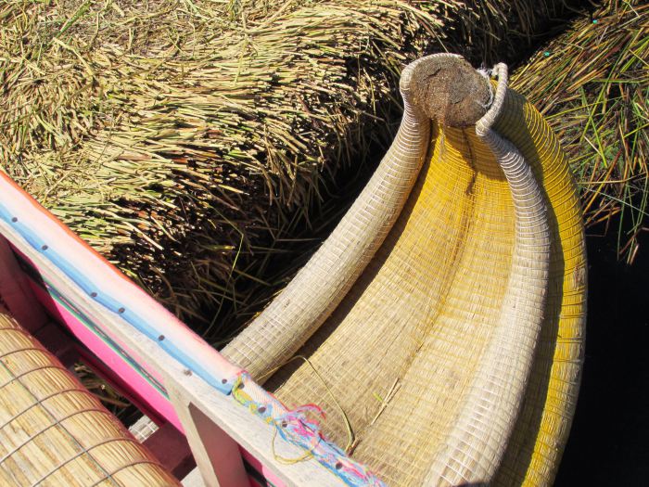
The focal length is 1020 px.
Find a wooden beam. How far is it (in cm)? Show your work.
Position in the image: (209, 445)
Opposite edges: (171, 387), (236, 486)
Apparent size = sqrt((236 - 171)**2 + (486 - 387)**2) = 118 px
Physical size ~ 34.3 cm
Depth = focal length * physical size / apparent size = 1020 * 34.3 / 118 = 296.5 cm
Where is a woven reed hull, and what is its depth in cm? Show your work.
Position in the image: (447, 315)
Opposite edges: (366, 463), (550, 132)
Apparent size = sqrt((550 - 366)**2 + (463 - 132)**2) = 379 px
Physical size ~ 148.6 cm
Depth = focal length * physical size / apparent size = 1020 * 148.6 / 379 = 399.9 cm
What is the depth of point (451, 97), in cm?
343.1
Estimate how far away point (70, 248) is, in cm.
287.5
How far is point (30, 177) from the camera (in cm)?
412.1
